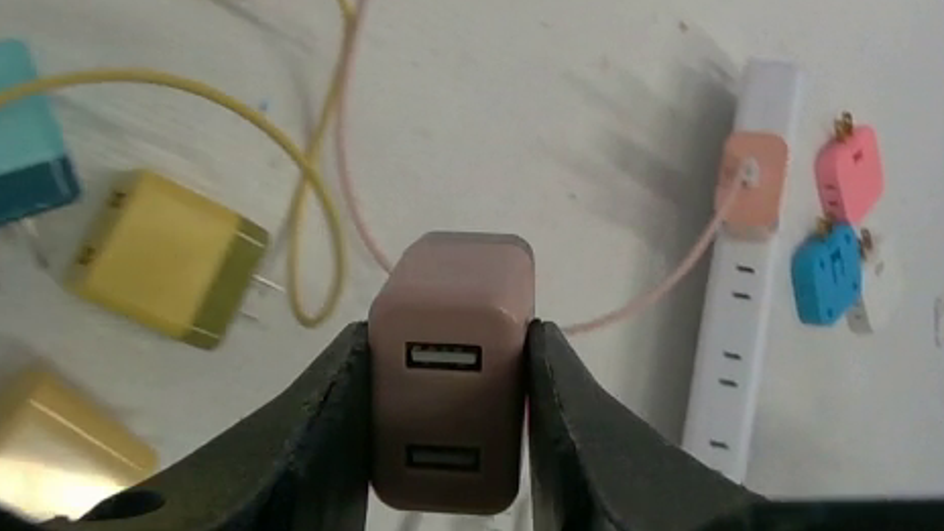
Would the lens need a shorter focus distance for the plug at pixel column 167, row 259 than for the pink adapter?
yes
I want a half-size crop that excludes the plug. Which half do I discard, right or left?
left
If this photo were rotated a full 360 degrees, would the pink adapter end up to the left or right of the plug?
right
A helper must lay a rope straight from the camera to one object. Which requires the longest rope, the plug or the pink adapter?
the pink adapter
